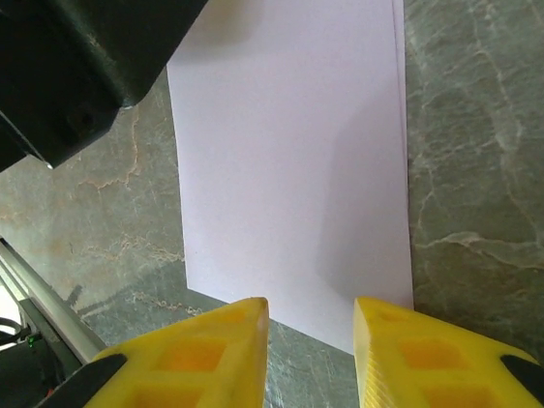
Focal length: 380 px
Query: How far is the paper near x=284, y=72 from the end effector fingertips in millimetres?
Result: 64 mm
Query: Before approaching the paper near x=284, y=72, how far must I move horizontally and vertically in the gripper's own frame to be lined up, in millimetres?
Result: 8 mm to the left and 52 mm up
